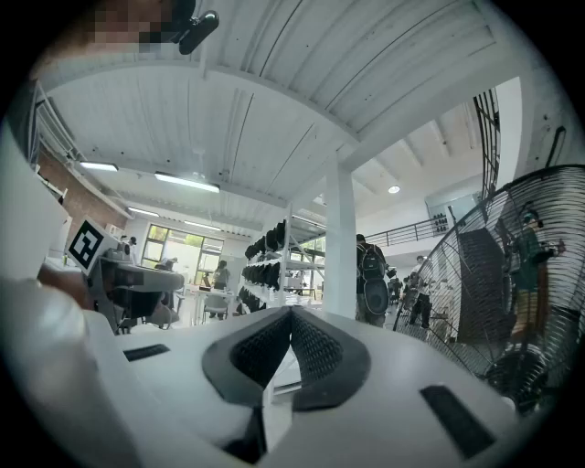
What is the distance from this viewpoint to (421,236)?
4582 mm

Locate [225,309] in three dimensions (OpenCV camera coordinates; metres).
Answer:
(-1.312, 1.407, 2.283)

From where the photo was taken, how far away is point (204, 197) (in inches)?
113.98

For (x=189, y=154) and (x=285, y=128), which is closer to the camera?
(x=285, y=128)

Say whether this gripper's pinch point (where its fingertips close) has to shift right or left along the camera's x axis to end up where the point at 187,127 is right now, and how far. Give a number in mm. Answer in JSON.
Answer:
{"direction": "left", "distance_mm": 1339}

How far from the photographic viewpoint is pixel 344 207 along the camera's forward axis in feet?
4.495

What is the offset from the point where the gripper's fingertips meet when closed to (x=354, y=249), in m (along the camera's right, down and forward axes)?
(0.601, 0.083, 1.199)

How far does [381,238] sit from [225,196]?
22.067 feet

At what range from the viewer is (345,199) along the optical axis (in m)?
1.414

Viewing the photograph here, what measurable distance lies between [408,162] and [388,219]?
2806 mm

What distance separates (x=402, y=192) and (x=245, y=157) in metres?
7.028

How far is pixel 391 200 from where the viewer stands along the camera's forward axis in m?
5.936

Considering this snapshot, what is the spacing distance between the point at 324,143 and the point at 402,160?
204.94 inches

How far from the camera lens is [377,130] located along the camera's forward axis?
1027mm

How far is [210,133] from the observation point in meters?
1.356

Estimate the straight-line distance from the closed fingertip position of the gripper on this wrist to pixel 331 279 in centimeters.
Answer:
122.6

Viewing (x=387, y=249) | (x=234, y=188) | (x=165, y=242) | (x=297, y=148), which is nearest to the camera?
(x=297, y=148)

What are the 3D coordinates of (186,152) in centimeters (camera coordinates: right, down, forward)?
(-164.3, -126.5, 158.5)

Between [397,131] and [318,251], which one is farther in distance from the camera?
[318,251]

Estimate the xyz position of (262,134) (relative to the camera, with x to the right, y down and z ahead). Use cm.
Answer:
(-37.9, -120.9, 142.1)

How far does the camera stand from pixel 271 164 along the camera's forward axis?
1.901 metres

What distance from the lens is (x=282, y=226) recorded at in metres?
1.288

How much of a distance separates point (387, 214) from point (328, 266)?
257.51 inches

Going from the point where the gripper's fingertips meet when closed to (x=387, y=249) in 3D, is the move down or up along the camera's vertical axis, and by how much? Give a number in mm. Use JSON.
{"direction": "down", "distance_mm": 591}

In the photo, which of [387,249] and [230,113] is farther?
[387,249]

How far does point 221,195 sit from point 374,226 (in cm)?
684.4

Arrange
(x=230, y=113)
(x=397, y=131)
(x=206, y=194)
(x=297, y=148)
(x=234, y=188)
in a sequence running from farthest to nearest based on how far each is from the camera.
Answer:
1. (x=206, y=194)
2. (x=234, y=188)
3. (x=297, y=148)
4. (x=230, y=113)
5. (x=397, y=131)
